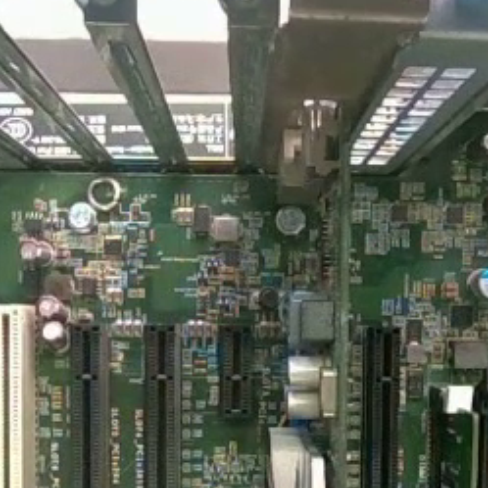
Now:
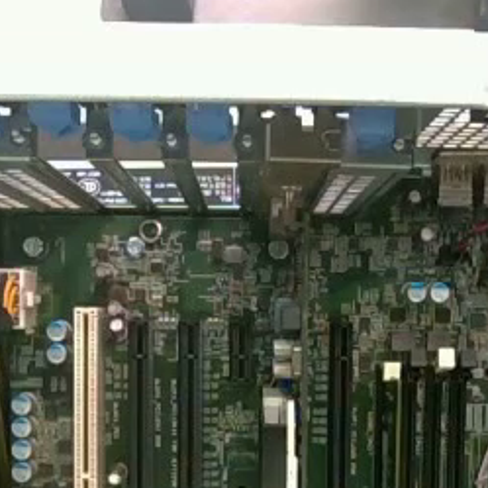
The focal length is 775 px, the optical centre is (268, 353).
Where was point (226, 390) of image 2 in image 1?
[214, 426]
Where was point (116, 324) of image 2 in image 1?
[52, 329]
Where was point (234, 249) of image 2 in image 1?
[225, 221]
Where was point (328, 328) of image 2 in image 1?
[362, 335]
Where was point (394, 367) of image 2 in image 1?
[464, 393]
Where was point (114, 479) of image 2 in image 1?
out of view
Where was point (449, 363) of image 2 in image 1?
out of view
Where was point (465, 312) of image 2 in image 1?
out of view
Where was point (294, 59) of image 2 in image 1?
out of view
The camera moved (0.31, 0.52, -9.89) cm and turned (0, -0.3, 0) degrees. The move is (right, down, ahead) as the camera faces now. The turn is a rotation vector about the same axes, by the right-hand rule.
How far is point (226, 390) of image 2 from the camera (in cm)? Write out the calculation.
Match in image 1: (214, 426)
Lens distortion: small
Without the rotation = (214, 426) rotated by (0, 0.3, 0) degrees = (218, 426)
Shift in y = 426 - 390 = 36 px
Pixels from centre = 426 - 353 = 73 px
Depth = (focal length * move down - pixels from centre * move ahead) / shift = (775 * 0.52 - 73 * (-9.89)) / 36 = (403 - (-721.97)) / 36 = 1124.97 / 36 = 31.2 cm
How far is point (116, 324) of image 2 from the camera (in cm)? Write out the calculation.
Match in image 1: (52, 329)
Lens distortion: small
Without the rotation = (52, 329) rotated by (0, 0.3, 0) degrees = (56, 329)
Shift in x = 56 - 116 = -60 px
Pixels from centre = 56 - 268 = -212 px
Depth = (focal length * move right - pixels from centre * move ahead) / shift = (775 * 0.31 - (-212) * (-9.89)) / (-60) = (240.25 - 2096.68) / (-60) = -1856.43 / (-60) = 30.9 cm
